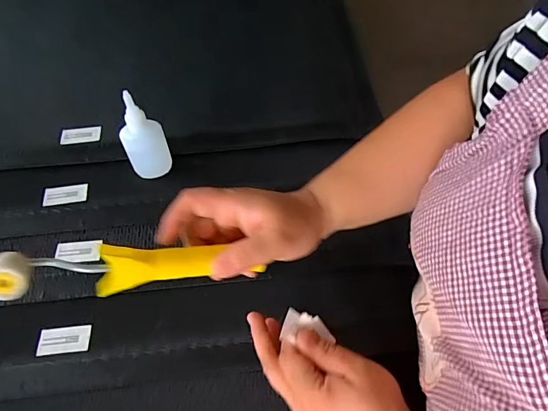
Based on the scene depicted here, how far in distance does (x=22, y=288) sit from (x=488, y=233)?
30.1 centimetres

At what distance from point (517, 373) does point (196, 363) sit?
29.0cm

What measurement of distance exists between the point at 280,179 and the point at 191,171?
11.4cm

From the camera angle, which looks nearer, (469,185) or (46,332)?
(469,185)

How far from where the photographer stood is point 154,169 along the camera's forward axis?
50.7 cm

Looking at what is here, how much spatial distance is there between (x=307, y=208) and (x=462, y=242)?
133 millimetres

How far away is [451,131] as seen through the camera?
1.205ft

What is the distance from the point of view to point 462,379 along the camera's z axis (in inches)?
9.40

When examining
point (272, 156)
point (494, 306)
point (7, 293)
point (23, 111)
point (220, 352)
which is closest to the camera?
point (494, 306)

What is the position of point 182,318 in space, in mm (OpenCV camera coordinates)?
(-94, 117, 425)

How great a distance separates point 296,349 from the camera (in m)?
0.341

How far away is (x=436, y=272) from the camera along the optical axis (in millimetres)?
274

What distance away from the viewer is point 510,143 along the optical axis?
0.242 meters

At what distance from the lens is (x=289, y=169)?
0.522 meters

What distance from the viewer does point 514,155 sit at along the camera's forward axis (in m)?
0.237

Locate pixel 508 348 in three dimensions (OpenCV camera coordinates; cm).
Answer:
(11.8, 7.2, 20.6)

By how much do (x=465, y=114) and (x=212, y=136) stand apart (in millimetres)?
305

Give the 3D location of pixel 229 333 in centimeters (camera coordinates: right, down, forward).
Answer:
(-4.6, 13.1, 41.8)

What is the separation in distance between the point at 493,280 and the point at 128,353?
339mm

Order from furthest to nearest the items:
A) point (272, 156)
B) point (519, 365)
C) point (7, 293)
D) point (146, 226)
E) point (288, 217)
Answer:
point (272, 156), point (146, 226), point (288, 217), point (7, 293), point (519, 365)

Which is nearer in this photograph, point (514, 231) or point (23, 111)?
point (514, 231)

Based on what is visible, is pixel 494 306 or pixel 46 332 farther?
pixel 46 332

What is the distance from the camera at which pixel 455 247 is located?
26.1 cm
